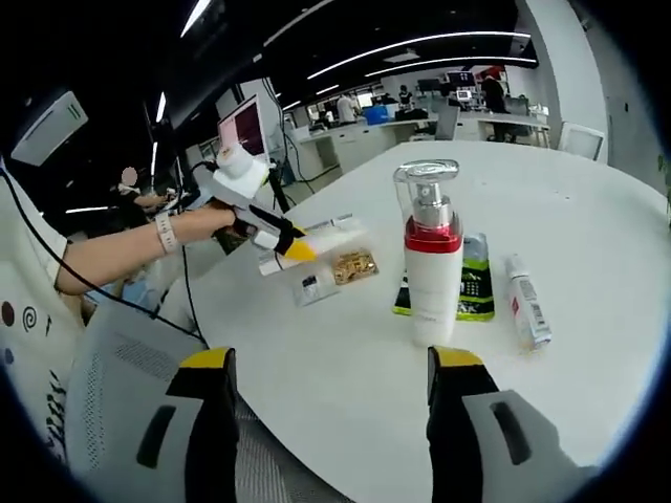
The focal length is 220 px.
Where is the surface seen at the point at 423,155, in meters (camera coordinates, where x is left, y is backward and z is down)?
(-0.349, -0.746, -0.372)

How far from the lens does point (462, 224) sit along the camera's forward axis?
330mm

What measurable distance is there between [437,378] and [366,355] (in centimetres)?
14.0

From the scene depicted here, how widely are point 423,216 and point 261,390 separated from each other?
23.2cm

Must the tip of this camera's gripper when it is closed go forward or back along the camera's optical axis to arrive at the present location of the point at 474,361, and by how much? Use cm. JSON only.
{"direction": "back", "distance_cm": 4.7}

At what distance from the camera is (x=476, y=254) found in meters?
0.262

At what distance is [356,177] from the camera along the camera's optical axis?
0.709 m

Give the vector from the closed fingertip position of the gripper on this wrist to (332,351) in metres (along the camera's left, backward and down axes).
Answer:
(0.011, -0.096, 0.053)

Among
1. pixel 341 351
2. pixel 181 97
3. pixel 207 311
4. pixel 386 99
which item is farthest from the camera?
pixel 386 99

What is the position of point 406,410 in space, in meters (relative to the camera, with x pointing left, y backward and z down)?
(-0.063, -0.147, 0.135)

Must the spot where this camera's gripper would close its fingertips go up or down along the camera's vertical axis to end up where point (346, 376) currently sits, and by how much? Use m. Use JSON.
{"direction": "down", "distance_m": 0.068}

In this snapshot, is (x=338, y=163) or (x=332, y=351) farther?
(x=338, y=163)

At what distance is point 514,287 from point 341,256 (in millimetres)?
261

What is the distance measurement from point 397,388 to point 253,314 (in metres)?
0.231

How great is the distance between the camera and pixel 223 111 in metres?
3.724

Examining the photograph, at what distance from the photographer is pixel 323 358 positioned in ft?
0.719

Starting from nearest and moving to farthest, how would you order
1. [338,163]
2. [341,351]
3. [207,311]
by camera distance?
[341,351] → [207,311] → [338,163]

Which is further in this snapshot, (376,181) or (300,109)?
(300,109)

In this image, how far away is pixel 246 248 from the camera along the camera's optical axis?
51.1 centimetres

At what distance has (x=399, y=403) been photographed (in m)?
0.154

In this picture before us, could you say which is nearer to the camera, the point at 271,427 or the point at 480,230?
the point at 271,427

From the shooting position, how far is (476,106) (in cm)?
310.0

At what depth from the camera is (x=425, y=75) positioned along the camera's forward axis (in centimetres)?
372.0

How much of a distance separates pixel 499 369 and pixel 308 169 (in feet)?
12.551

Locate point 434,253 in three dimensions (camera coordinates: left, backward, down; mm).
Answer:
(-63, -126, 1)

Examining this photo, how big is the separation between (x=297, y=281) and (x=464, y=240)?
0.883 ft

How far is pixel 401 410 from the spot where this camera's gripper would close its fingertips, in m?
0.096
